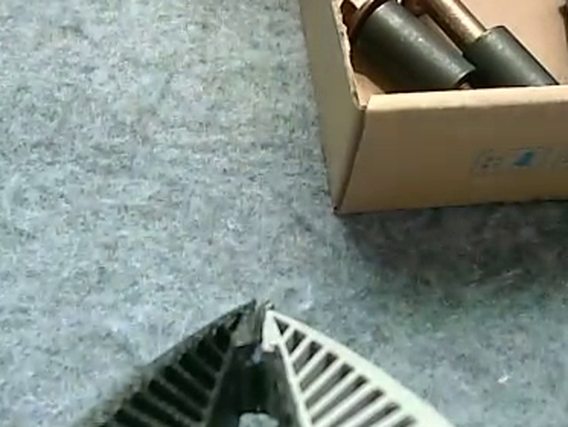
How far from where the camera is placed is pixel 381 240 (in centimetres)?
19.1

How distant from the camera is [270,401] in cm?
12.2

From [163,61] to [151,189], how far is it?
0.151 ft

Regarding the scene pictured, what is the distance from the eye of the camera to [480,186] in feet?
0.612

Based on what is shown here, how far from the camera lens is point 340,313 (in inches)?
7.12

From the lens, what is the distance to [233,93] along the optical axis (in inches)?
8.37

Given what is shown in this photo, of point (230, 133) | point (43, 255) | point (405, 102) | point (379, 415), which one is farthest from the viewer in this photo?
point (230, 133)

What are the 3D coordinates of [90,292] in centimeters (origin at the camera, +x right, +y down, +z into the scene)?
(-5.1, 2.1, 18.1)

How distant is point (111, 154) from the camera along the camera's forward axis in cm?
20.1

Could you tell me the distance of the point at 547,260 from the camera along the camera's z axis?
0.626 ft

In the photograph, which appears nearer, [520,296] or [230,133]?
[520,296]

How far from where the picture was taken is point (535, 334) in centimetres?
18.1

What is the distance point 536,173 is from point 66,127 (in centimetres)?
13.4

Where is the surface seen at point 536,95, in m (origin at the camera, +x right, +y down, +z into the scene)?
(0.056, -0.026, 0.152)

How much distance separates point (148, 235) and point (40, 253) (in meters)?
0.029

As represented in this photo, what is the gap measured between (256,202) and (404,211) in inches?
1.67

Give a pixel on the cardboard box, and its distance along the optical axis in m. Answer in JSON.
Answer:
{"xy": [422, 159], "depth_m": 0.169}

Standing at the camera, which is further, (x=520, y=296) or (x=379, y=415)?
(x=520, y=296)
